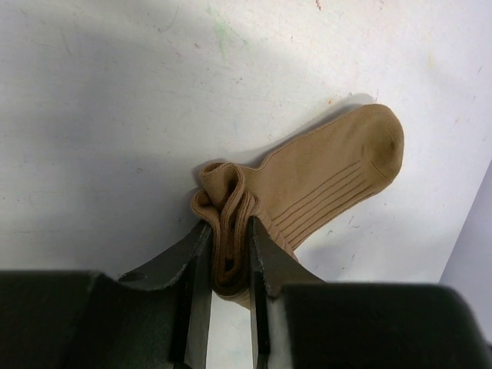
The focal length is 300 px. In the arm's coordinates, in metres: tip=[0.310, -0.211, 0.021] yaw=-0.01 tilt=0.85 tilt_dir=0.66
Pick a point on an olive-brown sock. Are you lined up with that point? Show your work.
Olive-brown sock: at (327, 181)
Where the gripper would land if lowered vertically: (232, 222)
Error right in the image ≈ 0.081 m
Error up in the image ≈ 0.001 m
Image right, in the arm's axes = (cos(yaw), sin(yaw)) = (cos(-0.01), sin(-0.01)) = (1.000, -0.010)
Image up, in the arm's axes = (-sin(yaw), cos(yaw)) = (0.010, 1.000)
Move = error right × image right + error up × image up = 0.081 × (1.000, -0.010) + 0.001 × (0.010, 1.000) = (0.081, 0.000) m
Target = tip + move = (0.310, -0.211) + (0.081, 0.000) = (0.391, -0.211) m
Length of the move = √(0.081² + 0.000²) = 0.081 m
Lined up (within 0.02 m)? 0.081 ≥ 0.02, so no
